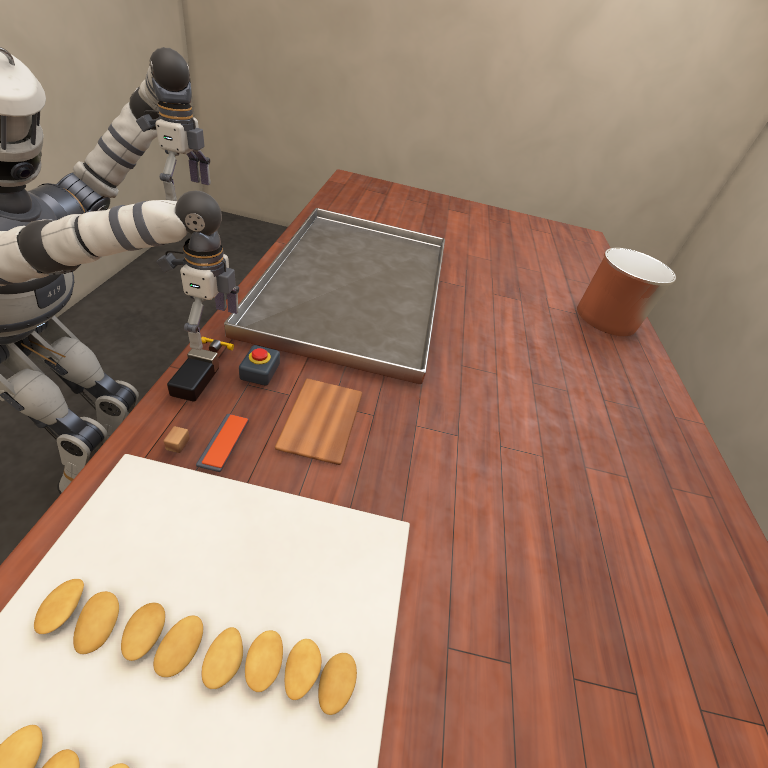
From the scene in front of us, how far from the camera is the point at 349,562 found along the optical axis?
2.384 feet

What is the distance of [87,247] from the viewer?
2.228ft

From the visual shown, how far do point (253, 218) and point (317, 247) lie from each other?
2198 millimetres

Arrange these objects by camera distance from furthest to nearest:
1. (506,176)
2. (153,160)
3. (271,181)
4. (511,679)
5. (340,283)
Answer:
(271,181), (506,176), (153,160), (340,283), (511,679)

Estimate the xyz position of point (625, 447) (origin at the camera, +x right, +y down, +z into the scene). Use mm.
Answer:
(594, 156, 1057)

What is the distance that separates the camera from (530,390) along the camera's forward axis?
1.154 meters

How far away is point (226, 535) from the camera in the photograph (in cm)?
72.4

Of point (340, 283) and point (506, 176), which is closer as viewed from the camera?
point (340, 283)

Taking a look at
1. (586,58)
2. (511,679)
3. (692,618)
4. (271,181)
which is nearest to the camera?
(511,679)

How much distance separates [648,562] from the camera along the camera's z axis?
0.834 meters

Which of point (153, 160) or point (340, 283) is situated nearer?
point (340, 283)

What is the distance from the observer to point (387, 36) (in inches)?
98.65

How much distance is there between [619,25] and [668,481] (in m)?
2.599

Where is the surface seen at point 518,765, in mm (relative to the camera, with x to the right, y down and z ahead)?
(180, 511, 576)

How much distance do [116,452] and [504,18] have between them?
290.1 cm

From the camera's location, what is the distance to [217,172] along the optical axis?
125.59 inches

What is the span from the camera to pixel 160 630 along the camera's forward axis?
60.2cm

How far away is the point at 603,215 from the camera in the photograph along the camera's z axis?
9.676 ft

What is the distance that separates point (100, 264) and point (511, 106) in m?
2.595

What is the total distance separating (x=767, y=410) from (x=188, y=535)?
2.514 m

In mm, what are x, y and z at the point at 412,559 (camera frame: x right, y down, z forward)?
(50, 310, 758)

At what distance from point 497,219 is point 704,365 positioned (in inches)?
61.68

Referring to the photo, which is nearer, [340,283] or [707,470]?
[707,470]
